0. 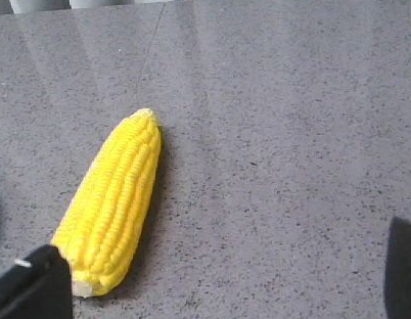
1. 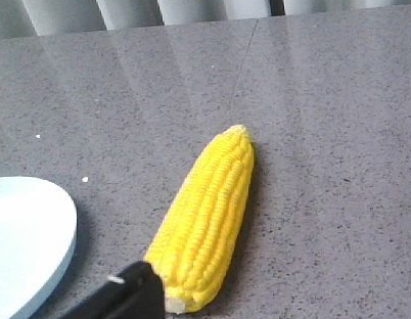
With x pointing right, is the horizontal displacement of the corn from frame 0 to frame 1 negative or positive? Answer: Positive.
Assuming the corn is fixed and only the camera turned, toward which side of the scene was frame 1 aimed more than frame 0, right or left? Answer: Left.
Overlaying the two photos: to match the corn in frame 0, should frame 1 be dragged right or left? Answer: Left.
